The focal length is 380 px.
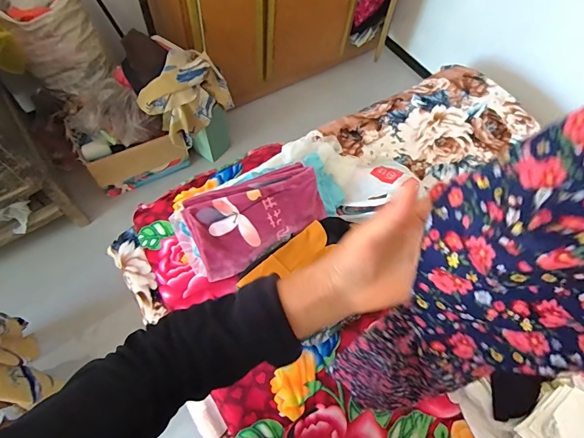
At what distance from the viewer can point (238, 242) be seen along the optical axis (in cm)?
91.2

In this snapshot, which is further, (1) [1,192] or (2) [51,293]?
(2) [51,293]

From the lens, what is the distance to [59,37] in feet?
4.697

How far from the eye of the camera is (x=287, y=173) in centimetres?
96.9

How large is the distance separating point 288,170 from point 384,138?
1.626 feet

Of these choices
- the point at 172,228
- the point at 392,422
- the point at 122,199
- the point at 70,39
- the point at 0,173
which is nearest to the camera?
the point at 392,422

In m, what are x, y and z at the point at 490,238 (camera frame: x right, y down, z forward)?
(0.125, 0.012, 0.242)

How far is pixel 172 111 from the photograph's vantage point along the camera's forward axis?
1.415m

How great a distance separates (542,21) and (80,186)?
78.46 inches

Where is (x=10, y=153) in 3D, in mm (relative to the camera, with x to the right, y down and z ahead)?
(-880, -206, 1162)

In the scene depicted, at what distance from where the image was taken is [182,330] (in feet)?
1.156

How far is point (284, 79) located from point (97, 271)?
1.377 metres

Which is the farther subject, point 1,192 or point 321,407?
point 1,192

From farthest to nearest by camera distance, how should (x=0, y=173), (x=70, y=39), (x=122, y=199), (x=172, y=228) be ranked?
(x=122, y=199) > (x=70, y=39) > (x=0, y=173) > (x=172, y=228)

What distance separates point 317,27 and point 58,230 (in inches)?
58.55

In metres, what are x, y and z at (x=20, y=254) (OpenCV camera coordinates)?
(-1.165, 0.153, 1.599)

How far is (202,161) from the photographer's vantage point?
1804 mm

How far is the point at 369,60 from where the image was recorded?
6.451 ft

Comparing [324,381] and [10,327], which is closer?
[324,381]

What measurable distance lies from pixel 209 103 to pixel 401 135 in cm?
73.8

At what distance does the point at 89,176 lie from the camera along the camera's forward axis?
61.26 inches

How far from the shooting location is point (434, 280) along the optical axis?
11.25 inches

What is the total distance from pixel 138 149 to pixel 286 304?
1431 mm
